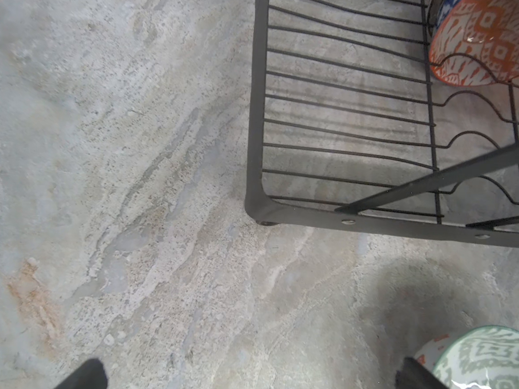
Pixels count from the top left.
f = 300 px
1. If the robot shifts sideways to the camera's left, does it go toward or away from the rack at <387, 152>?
away from
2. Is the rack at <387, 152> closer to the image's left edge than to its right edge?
no
